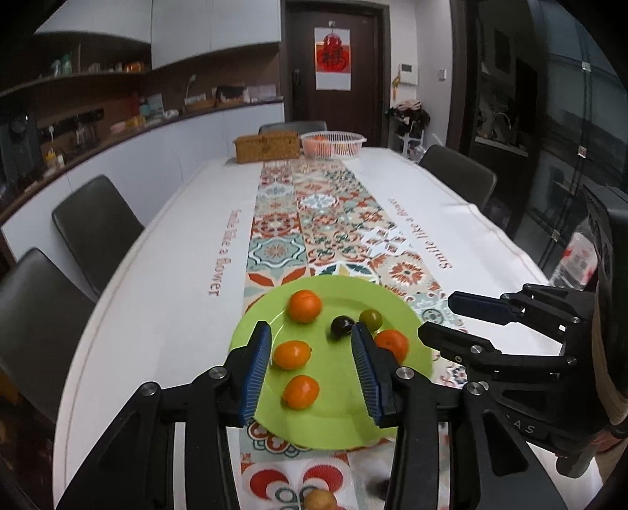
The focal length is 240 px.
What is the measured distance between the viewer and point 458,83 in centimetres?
114.9

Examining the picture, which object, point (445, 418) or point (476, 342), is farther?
point (476, 342)

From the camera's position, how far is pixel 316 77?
67.48 inches

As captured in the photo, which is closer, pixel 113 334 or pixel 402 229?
pixel 113 334

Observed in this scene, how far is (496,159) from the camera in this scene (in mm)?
1566

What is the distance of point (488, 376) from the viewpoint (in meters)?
0.089

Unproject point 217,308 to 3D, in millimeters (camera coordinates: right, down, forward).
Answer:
(-130, 58, 314)

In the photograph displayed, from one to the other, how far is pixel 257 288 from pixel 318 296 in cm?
9.4

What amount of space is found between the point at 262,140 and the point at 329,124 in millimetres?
1543

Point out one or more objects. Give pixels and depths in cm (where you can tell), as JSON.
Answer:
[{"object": "dark plum", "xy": [340, 326], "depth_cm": 25.9}, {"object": "brownish fruit", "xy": [319, 500]}, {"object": "white table", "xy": [165, 298], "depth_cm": 32.7}, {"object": "white basket", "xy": [333, 143], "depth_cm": 79.3}, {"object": "wicker box", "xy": [267, 146], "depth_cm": 84.0}, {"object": "larger orange", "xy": [391, 343]}]

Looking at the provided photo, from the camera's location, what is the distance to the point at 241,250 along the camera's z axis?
415 mm

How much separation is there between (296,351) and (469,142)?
2051 mm

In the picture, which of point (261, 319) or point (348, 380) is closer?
point (348, 380)

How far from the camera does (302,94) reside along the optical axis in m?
1.810

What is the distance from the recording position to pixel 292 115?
1.857 metres

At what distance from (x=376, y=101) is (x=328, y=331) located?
2.410m

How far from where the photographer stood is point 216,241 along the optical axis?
1.458ft

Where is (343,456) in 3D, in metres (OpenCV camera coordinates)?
(0.029, 0.174, 0.169)
